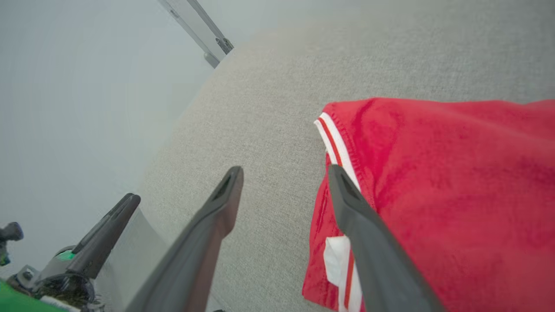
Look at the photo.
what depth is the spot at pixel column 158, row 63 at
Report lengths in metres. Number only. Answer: 0.946
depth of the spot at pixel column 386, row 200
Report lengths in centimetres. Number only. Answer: 14.5
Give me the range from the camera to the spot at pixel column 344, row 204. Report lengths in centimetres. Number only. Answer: 8.2
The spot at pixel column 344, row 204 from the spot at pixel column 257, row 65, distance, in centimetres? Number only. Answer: 38.2
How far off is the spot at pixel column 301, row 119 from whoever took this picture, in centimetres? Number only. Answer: 26.4
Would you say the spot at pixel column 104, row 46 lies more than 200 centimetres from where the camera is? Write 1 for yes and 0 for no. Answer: 0
